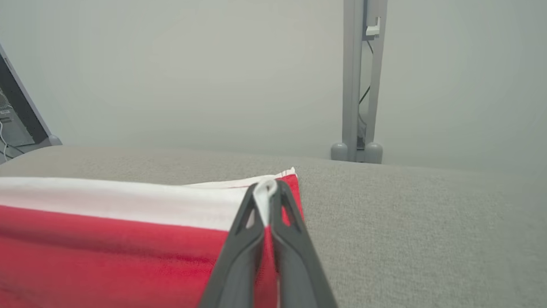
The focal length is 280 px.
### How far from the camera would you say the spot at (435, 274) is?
About 8.9 in

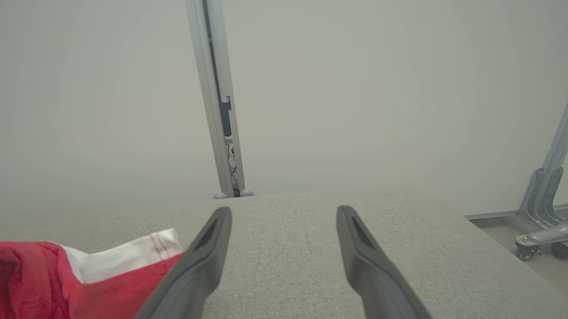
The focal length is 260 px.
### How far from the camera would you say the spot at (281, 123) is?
About 28.1 in

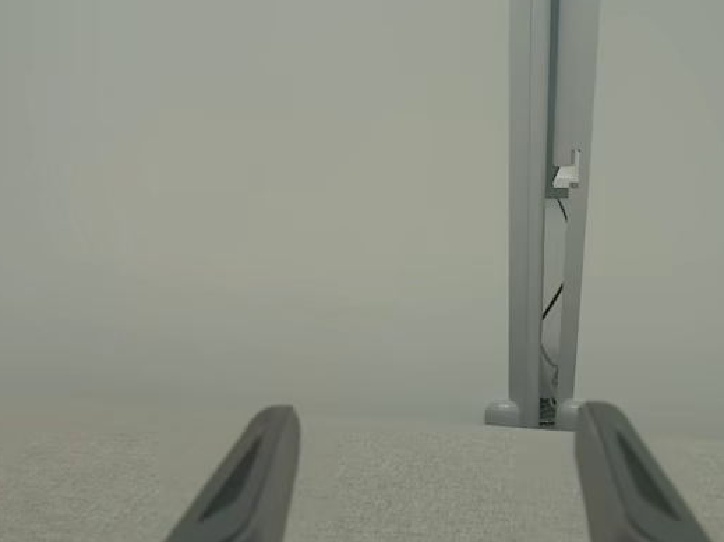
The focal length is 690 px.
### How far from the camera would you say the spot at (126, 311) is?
About 31.8 in

